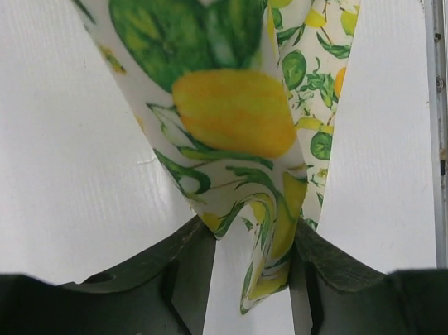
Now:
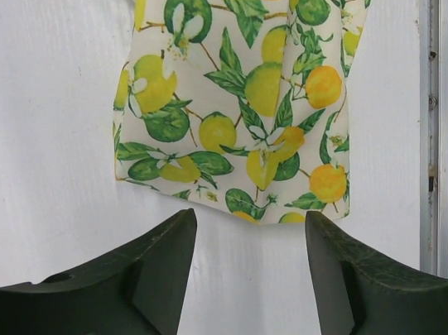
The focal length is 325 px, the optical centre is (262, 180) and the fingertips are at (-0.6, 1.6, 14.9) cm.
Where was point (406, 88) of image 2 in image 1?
[413, 68]
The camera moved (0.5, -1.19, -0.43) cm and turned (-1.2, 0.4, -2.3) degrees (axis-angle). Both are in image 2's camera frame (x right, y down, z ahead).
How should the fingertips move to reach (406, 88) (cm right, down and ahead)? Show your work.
Match in image 1: (413, 68)
Lens distortion: small
Without the rotation = (413, 68) rotated by (1.2, -0.4, 2.3) degrees = (416, 67)
Parallax in y = 67 - 88 = -21 px
Pixels from centre = 67 - 180 = -113 px
Depth = (focal length * move down - pixels from centre * move ahead) / parallax = (325 * (-1.19) - (-113) * (-0.43)) / (-21) = (-386.75 - 48.59) / (-21) = -435.34 / (-21) = 20.7 cm
Right of the camera = (x - centre x) * depth / focal length = (406 - 262) * 20.7 / 325 = 9.2 cm
Down from the camera = (y - centre y) * depth / focal length = (88 - 180) * 20.7 / 325 = -5.9 cm
From the fingertips = (right, down, depth) - fingertips = (9.2, -5.9, 20.7) - (-0.6, 1.6, 14.9) = (9.8, -7.5, 5.8) cm
Between the fingers? no
